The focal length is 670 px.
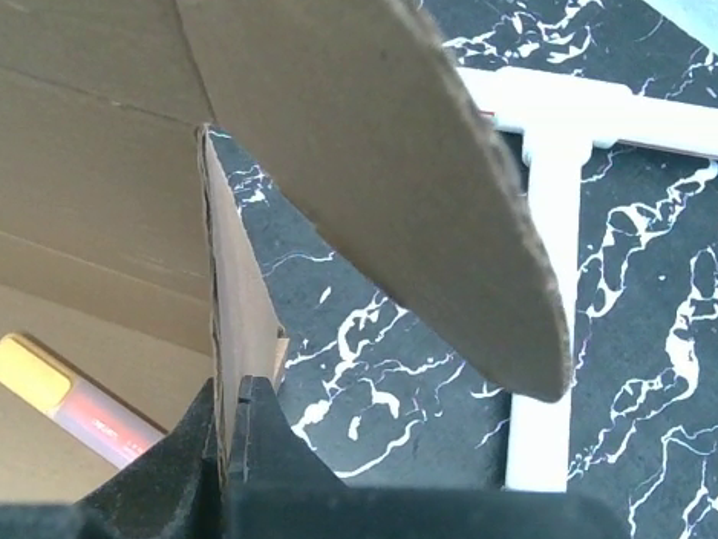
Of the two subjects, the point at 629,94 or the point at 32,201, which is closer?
the point at 32,201

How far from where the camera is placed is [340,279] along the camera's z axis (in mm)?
346

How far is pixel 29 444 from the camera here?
28.9cm

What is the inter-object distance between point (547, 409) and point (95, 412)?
0.203 m

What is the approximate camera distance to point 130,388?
11.95 inches

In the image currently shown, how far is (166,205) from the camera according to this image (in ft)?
0.503

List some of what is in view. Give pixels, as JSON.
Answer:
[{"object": "box", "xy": [538, 325]}]

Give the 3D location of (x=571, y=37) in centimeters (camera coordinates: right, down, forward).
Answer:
(12.8, -14.1, 43.6)

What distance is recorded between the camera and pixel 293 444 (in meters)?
0.098

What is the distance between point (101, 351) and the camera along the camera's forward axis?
1.013 feet

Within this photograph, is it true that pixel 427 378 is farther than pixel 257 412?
Yes

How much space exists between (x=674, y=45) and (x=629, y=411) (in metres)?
0.240

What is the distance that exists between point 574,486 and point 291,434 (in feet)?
0.822

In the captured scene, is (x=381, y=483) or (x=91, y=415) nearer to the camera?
(x=91, y=415)

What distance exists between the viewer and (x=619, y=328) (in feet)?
1.164

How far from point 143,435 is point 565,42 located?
13.43 inches

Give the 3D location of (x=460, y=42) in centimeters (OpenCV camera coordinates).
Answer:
(5.9, -13.7, 42.4)

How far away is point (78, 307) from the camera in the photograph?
30.5cm
